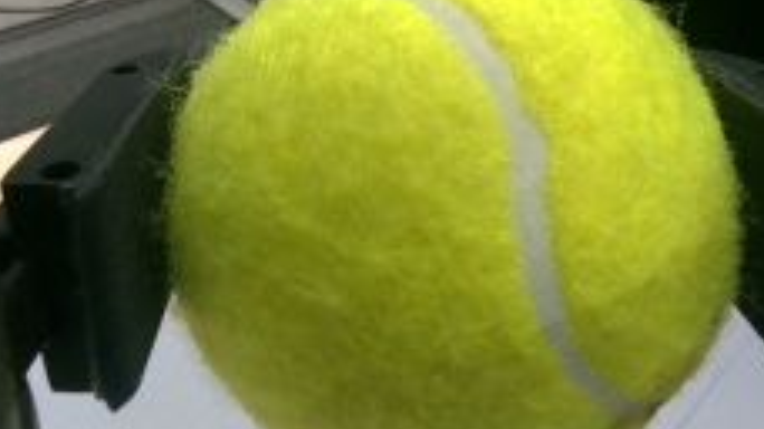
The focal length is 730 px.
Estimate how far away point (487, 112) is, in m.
0.07
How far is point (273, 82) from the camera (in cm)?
7.9
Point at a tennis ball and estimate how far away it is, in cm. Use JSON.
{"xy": [454, 189], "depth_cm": 7.2}
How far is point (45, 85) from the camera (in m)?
1.63
